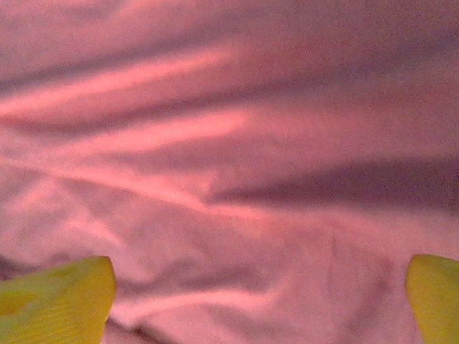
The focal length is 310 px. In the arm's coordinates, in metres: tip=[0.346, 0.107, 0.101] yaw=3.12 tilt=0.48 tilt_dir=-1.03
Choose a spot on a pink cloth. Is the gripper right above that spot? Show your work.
Pink cloth: pixel (256, 139)
Spot straight below the gripper: (300, 207)
Offset right in the picture ~ -0.025 m
Offset up in the picture ~ 0.038 m
Picture right, in the arm's axes = (cos(yaw), sin(yaw)) = (cos(3.12), sin(3.12)) = (-1.000, 0.022)
Picture up, in the arm's axes = (-sin(yaw), cos(yaw)) = (-0.022, -1.000)
Move = offset right * picture right + offset up * picture up = -0.025 * (-1.000, 0.022) + 0.038 * (-0.022, -1.000) = (0.024, -0.039) m
Goal = tip + move = (0.346, 0.107) + (0.024, -0.039) = (0.370, 0.068) m
Length of the move = sqrt(0.024**2 + (-0.039)**2) = 0.046 m
Lined up (within 0.02 m)? 0.046 >= 0.02, so no
